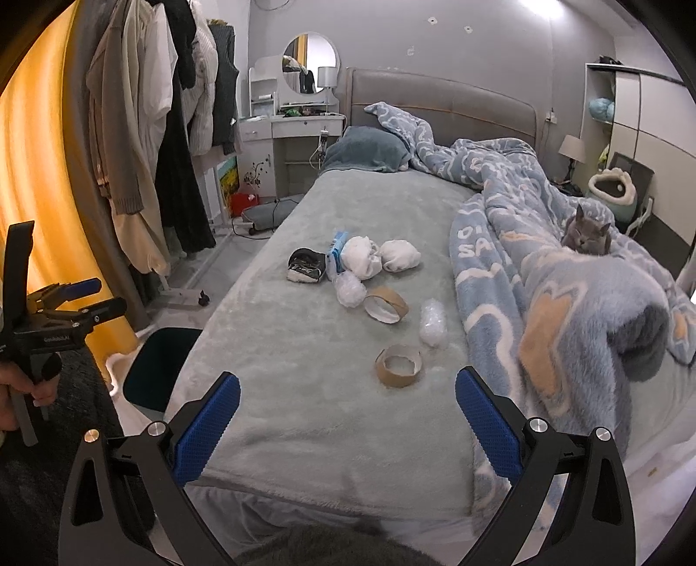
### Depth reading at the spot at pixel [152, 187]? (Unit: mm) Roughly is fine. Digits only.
587

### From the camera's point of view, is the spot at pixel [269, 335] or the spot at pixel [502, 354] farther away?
spot at pixel [269, 335]

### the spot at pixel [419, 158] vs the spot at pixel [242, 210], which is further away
spot at pixel [242, 210]

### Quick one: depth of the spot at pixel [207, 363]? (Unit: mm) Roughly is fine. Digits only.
285

